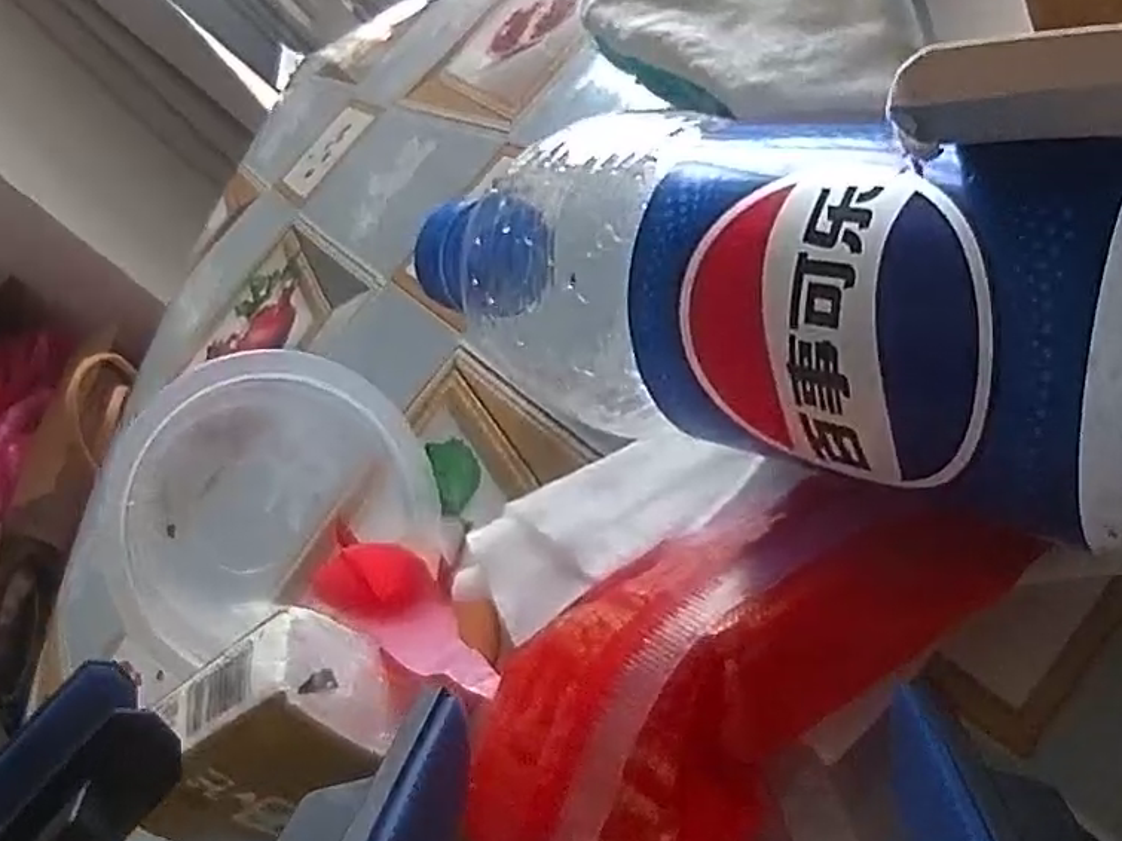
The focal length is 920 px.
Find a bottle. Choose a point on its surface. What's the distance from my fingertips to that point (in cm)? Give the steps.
Where the fingertips would meet: pixel (694, 738), depth ≈ 12.9 cm
Bottle: pixel (975, 326), depth ≈ 10.6 cm
Ahead = object depth - fingertip depth = 10.6 - 12.9 = -2.3 cm
Right of the fingertips ≈ 3.4 cm
Down from the fingertips ≈ -5.6 cm
Straight-line distance = √(ahead² + right² + down²) = √((-2.3)² + 3.4² + (-5.6)²) = 6.9 cm
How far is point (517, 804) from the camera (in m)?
0.132
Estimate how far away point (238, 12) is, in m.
1.272
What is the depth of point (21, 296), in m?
0.953
